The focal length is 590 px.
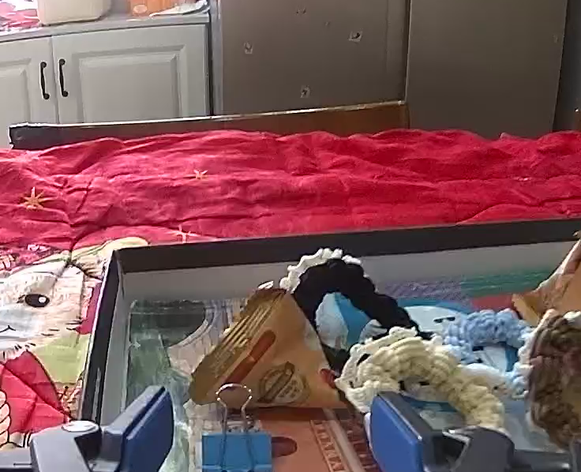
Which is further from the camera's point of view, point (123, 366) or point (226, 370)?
point (123, 366)

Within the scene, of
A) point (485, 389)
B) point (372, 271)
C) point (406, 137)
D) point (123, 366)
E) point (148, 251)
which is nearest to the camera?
point (485, 389)

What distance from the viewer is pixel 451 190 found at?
470mm

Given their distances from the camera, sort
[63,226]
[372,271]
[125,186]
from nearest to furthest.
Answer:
1. [372,271]
2. [63,226]
3. [125,186]

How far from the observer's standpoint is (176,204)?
430 millimetres

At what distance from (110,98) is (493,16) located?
109.1 centimetres

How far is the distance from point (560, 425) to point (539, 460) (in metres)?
0.13

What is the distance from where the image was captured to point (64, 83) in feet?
5.24

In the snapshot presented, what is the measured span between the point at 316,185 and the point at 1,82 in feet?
4.82

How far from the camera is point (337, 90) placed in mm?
1384

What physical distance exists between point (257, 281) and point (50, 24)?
161.9 cm

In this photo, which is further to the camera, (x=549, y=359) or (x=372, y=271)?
(x=372, y=271)

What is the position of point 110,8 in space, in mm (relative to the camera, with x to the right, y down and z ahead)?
(-550, -705, 1656)

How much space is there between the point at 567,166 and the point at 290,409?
42.7 cm

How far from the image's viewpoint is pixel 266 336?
0.22m

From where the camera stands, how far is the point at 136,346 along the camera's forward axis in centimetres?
26.7

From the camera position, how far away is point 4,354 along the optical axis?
267 millimetres

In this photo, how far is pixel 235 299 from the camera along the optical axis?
302 mm

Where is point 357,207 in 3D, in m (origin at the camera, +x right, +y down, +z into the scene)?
(0.049, -0.021, 0.429)

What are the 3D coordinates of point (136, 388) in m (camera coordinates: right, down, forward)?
(-0.066, 0.065, 0.241)

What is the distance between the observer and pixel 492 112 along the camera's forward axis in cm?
146.8

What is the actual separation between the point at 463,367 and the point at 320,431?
6.3 cm

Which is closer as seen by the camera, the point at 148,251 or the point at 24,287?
the point at 148,251
